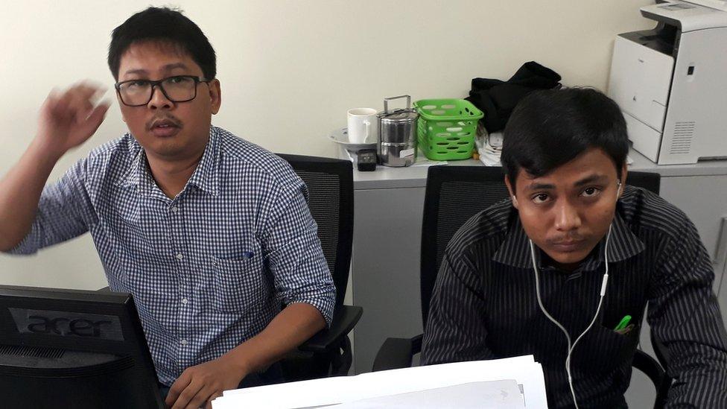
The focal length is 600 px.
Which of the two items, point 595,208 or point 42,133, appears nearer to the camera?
point 595,208

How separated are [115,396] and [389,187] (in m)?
1.32

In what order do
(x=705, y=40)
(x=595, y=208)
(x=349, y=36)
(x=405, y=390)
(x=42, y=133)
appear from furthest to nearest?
(x=349, y=36) > (x=705, y=40) > (x=42, y=133) > (x=595, y=208) > (x=405, y=390)

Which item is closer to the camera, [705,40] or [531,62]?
[705,40]

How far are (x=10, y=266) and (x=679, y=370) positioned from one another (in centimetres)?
239

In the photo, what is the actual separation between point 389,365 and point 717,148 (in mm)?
1443

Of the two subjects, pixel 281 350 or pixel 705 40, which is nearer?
pixel 281 350

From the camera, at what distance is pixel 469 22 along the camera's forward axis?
222cm

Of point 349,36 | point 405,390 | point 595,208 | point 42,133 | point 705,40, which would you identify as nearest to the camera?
point 405,390

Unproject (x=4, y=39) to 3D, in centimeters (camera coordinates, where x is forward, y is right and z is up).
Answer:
(214, -129, 59)

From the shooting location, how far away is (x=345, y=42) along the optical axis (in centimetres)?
221

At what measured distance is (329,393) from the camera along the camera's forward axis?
0.72 m

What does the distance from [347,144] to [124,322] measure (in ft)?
5.03

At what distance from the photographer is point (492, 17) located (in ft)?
7.27

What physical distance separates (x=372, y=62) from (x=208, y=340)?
1279 mm

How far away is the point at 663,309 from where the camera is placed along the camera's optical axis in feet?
3.75

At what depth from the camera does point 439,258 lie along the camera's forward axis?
4.71 ft

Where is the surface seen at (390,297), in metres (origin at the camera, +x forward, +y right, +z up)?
(2.07, 0.09, -0.32)

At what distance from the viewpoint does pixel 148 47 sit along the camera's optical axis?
125cm

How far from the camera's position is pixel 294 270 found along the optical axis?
4.33 ft

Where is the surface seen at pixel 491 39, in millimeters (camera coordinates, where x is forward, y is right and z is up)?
(2240, 482, 621)

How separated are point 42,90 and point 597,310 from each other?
6.74ft

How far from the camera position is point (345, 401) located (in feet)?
2.33
